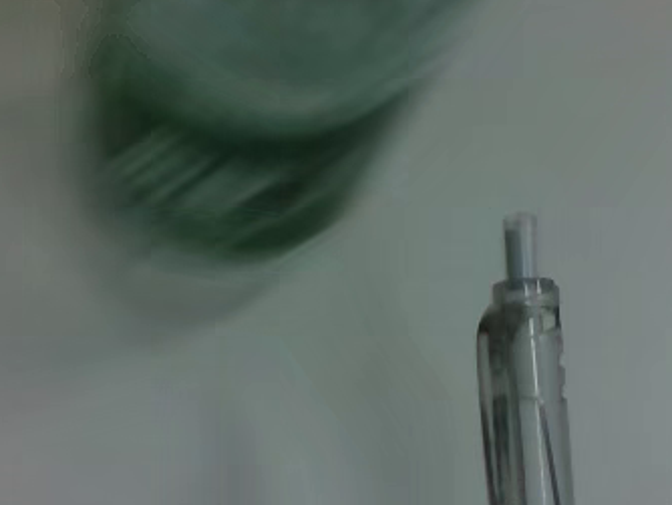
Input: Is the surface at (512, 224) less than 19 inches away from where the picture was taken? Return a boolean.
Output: true
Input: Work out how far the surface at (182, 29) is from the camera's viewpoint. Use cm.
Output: 17.3 centimetres
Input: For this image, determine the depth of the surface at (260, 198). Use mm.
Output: 200 millimetres
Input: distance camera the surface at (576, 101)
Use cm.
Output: 28.3 centimetres
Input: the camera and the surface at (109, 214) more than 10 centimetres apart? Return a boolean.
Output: true
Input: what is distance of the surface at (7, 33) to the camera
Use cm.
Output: 26.1 centimetres
